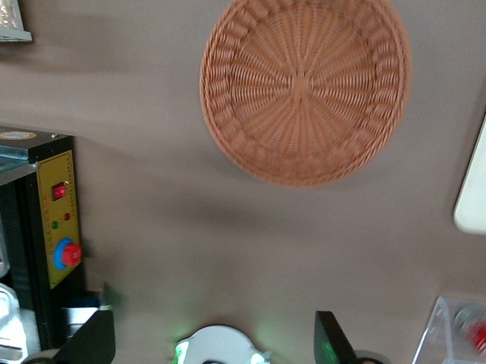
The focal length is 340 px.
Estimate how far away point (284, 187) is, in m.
0.60
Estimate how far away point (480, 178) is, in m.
0.55
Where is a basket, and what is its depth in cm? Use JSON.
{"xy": [306, 69], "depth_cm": 51.2}
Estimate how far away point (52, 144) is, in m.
0.55
